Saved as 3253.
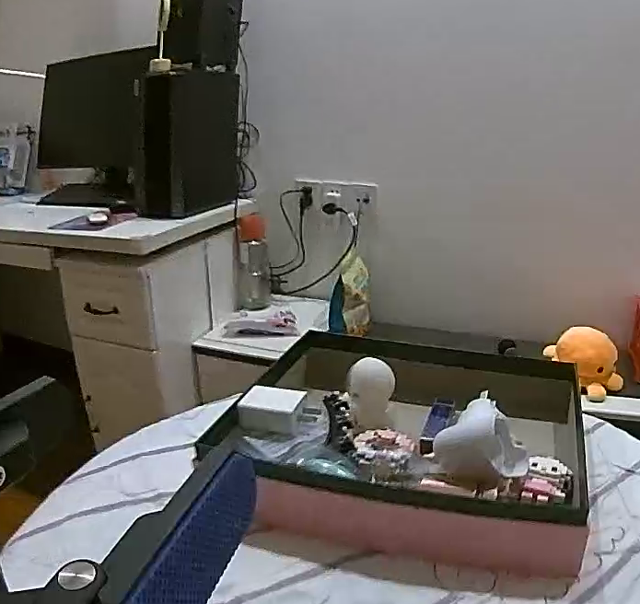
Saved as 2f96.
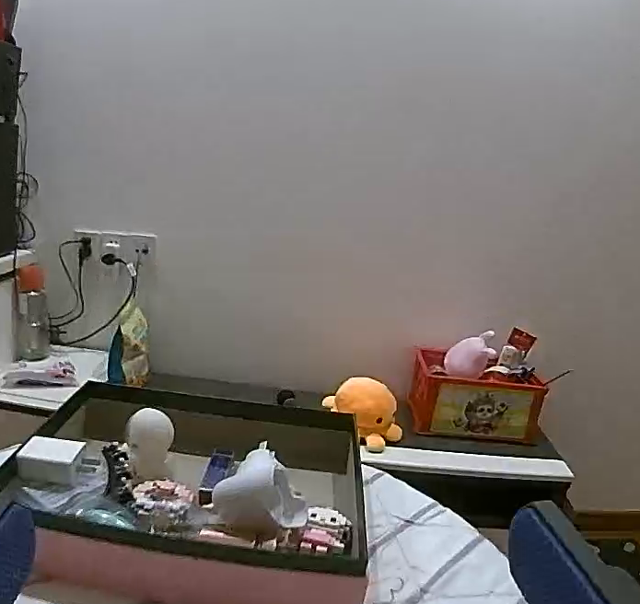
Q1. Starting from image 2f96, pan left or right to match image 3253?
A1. left

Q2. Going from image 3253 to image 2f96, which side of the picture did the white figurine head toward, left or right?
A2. left

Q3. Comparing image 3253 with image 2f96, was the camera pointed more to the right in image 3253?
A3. no

